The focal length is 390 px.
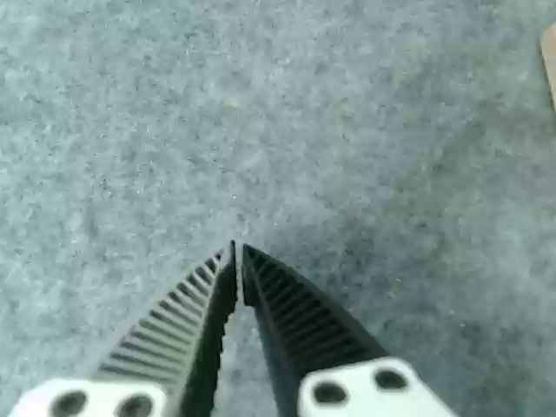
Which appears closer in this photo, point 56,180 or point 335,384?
point 335,384

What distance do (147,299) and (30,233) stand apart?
4.9 cm

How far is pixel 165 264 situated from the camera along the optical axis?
14.3cm

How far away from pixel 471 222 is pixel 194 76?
0.383 ft

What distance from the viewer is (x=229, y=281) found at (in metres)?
0.113

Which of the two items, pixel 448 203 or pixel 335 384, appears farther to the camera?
pixel 448 203

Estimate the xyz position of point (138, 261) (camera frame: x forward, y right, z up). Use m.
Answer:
(0.142, -0.047, -0.021)

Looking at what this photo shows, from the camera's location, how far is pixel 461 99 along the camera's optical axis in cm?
15.1

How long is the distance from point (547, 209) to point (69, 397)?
0.157m

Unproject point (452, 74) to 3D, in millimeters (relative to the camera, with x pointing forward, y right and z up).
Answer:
(153, 71, 50)

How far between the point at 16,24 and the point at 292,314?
6.11 inches

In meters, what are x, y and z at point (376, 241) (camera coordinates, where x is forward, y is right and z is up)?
(0.143, 0.039, -0.014)

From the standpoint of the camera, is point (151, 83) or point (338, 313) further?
point (151, 83)

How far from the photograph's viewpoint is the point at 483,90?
0.151 m

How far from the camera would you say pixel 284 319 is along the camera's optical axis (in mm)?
90

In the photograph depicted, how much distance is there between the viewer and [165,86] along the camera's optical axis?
152 millimetres

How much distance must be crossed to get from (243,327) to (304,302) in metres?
0.050

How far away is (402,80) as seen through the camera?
152 mm

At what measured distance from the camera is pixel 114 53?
0.154 meters

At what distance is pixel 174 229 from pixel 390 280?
0.080m

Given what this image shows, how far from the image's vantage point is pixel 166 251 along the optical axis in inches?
5.63
